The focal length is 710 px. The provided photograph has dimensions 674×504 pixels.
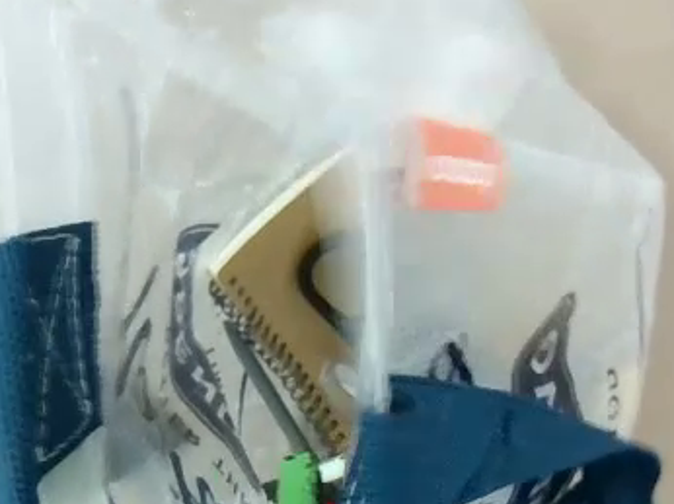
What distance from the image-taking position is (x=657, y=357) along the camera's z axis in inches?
13.02

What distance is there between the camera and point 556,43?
34.7 centimetres

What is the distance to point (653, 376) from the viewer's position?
0.331 metres

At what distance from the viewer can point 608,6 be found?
1.106 ft
